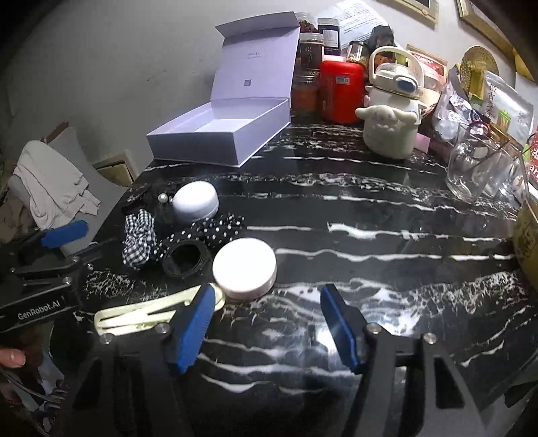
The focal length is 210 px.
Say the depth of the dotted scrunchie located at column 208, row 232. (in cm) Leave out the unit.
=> 18.0
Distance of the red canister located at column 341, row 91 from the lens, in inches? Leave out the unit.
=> 13.6
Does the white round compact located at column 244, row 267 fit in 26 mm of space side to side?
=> nope
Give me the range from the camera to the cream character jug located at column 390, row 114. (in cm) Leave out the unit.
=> 22.1
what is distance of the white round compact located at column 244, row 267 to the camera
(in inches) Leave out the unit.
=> 6.1
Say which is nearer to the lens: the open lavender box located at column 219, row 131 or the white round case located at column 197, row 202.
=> white round case
